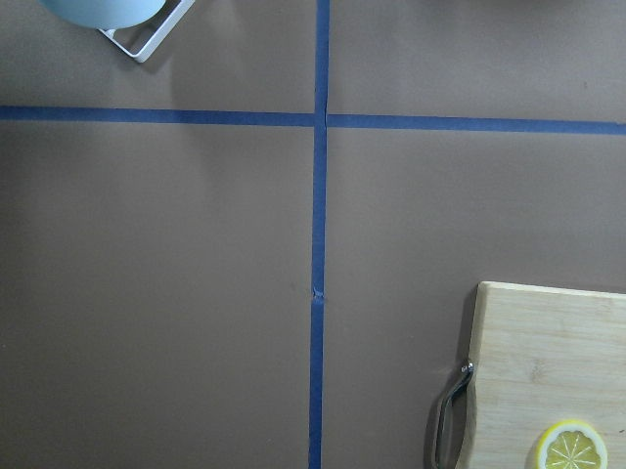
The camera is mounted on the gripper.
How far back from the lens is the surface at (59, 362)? About 34.9 cm.
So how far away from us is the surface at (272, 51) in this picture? About 34.2 cm.
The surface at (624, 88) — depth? About 35.6 cm.
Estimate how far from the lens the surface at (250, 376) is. About 35.7 cm.
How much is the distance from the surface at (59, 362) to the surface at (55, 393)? About 2.5 cm.
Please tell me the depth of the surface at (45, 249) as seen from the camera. About 34.4 cm.
